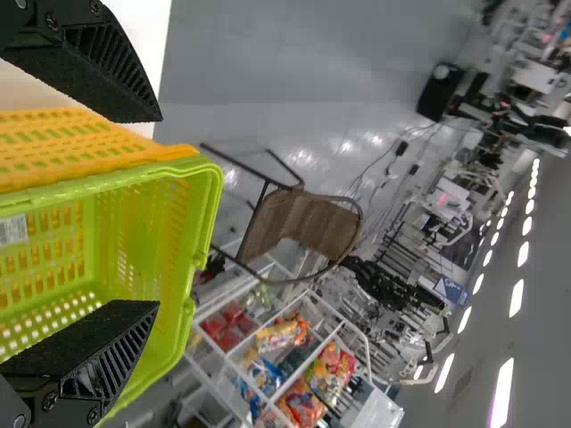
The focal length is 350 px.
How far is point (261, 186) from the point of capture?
2.315 meters

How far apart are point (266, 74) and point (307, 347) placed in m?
1.550

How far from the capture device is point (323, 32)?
6.198 ft

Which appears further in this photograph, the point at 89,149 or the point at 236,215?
the point at 236,215

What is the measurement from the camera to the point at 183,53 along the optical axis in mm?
1311

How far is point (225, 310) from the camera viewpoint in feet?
6.297

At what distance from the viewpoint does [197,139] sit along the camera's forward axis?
162.0 cm

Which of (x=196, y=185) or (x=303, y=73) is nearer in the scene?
(x=196, y=185)

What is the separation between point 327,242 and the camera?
6.429ft

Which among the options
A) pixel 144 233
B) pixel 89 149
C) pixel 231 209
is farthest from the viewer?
pixel 231 209

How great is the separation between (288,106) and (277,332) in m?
1.255

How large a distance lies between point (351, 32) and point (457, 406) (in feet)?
19.301

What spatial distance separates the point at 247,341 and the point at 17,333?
4.343 feet

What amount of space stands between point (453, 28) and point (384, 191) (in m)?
2.306

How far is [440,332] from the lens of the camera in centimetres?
411.6

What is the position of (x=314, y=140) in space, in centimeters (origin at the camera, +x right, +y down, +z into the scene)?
(20.8, -49.3, 246.6)

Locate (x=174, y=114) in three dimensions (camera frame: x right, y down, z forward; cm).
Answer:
(-45.2, -39.4, 143.3)

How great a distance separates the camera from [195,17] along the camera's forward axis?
1.271 metres

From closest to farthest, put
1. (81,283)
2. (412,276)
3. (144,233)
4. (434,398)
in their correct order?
(144,233) → (81,283) → (434,398) → (412,276)

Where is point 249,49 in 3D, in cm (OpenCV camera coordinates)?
(-15.8, -71.9, 155.6)

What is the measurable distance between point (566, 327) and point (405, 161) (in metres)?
2.765

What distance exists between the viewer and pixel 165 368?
501mm

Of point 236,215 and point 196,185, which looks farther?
point 236,215
